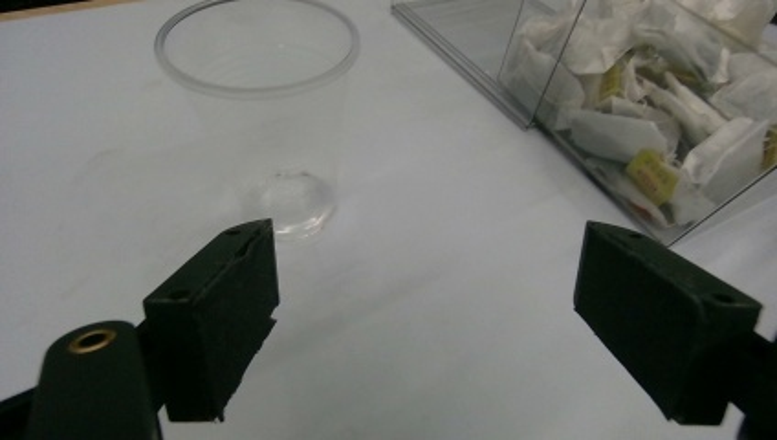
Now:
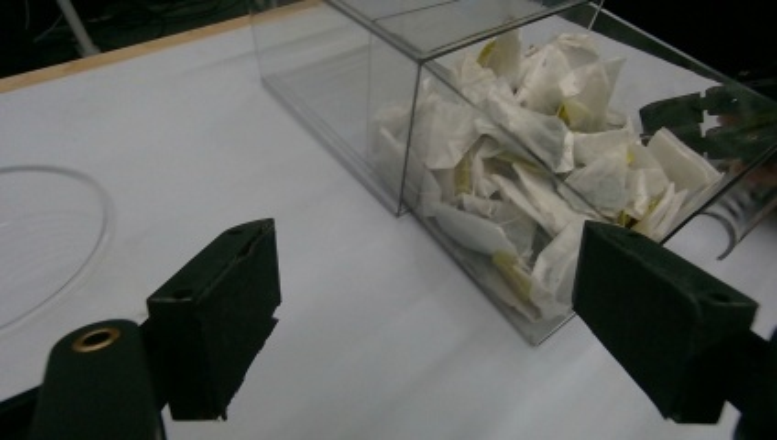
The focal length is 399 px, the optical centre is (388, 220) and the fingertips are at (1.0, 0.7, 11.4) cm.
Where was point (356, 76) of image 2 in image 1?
out of view
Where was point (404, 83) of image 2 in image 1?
out of view
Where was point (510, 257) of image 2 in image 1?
[657, 153]
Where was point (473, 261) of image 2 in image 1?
[606, 168]
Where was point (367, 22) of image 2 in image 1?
out of view
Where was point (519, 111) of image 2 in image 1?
[682, 17]
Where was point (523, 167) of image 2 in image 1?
[675, 76]
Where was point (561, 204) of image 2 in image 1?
[712, 111]
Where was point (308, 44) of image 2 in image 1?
out of view
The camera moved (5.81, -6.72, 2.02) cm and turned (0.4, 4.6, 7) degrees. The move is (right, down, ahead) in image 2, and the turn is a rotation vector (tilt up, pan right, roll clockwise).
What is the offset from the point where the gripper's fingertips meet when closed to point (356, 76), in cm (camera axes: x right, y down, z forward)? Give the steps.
Same point in image 1: out of view, so can't triangulate
Depth ~ 22.1 cm
Right of the camera = (x - centre x) * depth / focal length = (356 - 388) * 22.1 / 399 = -1.8 cm
Down from the camera = (y - centre y) * depth / focal length = (76 - 220) * 22.1 / 399 = -8.0 cm
From the fingertips = (right, down, depth) - fingertips = (-1.8, -8.0, 22.1) - (1.0, 0.7, 11.4) = (-2.8, -8.7, 10.7) cm
Is that point where the fingertips would close? no
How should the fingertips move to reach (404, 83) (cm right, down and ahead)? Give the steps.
Same point in image 1: out of view, so can't triangulate
Depth ~ 19.1 cm
Right of the camera = (x - centre x) * depth / focal length = (404 - 388) * 19.1 / 399 = 0.8 cm
Down from the camera = (y - centre y) * depth / focal length = (83 - 220) * 19.1 / 399 = -6.6 cm
From the fingertips = (right, down, depth) - fingertips = (0.8, -6.6, 19.1) - (1.0, 0.7, 11.4) = (-0.2, -7.3, 7.7) cm
Is that point where the fingertips would close? no
